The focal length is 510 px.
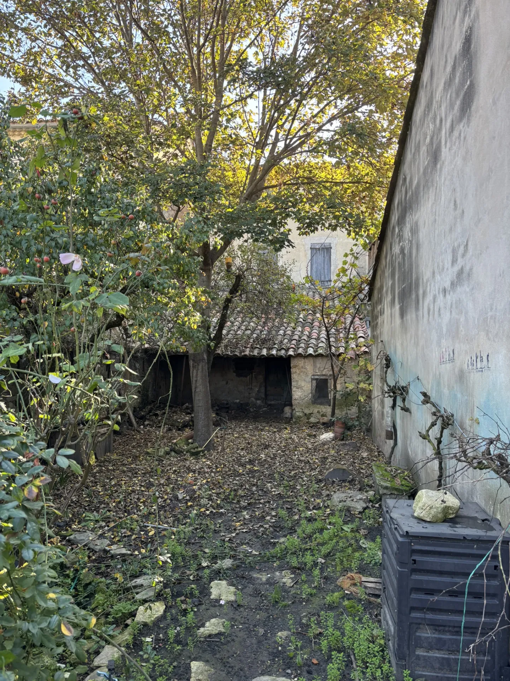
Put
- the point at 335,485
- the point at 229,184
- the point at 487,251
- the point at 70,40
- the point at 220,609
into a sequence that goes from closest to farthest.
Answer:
1. the point at 487,251
2. the point at 220,609
3. the point at 335,485
4. the point at 70,40
5. the point at 229,184

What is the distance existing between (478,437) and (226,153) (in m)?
11.7

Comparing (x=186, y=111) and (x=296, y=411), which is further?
(x=296, y=411)

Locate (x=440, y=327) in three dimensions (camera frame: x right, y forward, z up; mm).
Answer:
(1797, 4906, 121)

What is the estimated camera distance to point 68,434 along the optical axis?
3992 mm

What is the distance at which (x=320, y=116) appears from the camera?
1191 cm

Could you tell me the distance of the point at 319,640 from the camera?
3.78 m

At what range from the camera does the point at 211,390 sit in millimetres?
16516

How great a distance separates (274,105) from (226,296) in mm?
4542

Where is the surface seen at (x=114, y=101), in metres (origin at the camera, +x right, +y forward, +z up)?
(-2.54, 9.20, 4.32)

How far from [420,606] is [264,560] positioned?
2618 mm

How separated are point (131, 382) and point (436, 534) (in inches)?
91.4

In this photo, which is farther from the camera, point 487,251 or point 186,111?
point 186,111

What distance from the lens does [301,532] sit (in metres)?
5.90

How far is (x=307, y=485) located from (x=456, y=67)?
6.03 meters

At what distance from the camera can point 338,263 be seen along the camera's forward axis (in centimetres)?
2041

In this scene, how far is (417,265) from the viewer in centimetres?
626

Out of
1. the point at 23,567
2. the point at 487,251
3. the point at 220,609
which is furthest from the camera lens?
the point at 220,609

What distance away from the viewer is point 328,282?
2064cm

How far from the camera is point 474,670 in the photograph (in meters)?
2.94

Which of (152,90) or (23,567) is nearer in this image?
(23,567)

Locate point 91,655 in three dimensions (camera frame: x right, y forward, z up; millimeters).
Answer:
(-1183, 3660, -2270)

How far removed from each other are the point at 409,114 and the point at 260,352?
908 centimetres
